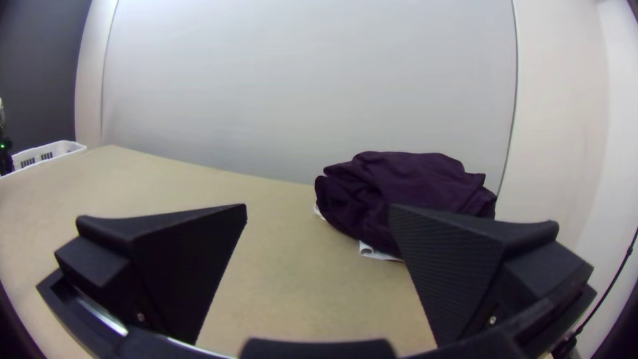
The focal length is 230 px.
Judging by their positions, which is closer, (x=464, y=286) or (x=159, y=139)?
(x=464, y=286)

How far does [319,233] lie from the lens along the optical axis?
0.36m

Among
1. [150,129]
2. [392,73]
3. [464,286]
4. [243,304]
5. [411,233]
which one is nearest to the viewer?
[464,286]

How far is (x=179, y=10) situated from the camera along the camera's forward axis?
637 mm

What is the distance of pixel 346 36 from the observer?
0.60 meters

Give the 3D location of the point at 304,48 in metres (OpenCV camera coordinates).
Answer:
(-0.044, -0.304, 0.623)

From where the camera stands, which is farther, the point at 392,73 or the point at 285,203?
the point at 392,73

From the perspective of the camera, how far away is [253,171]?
72.4cm

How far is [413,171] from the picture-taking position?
1.118 feet

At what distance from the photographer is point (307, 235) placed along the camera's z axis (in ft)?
1.15

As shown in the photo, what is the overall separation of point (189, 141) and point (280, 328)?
0.74 metres

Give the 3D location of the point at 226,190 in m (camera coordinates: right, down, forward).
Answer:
(-0.208, 0.085, 0.477)

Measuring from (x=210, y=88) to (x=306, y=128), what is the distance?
360 mm

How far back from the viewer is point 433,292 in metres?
0.06

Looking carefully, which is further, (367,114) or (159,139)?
(159,139)

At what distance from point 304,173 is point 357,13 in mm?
515

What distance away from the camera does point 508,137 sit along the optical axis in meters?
0.59

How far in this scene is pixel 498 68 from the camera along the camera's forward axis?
54.5 centimetres

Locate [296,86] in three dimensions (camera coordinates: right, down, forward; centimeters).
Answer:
(-6.9, -19.5, 65.0)

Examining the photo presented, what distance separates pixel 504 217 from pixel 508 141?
0.29 m

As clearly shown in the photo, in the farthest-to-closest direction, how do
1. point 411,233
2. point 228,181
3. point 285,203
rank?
point 228,181, point 285,203, point 411,233

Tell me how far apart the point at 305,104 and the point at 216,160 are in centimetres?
36.7

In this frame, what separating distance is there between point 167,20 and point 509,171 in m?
1.42
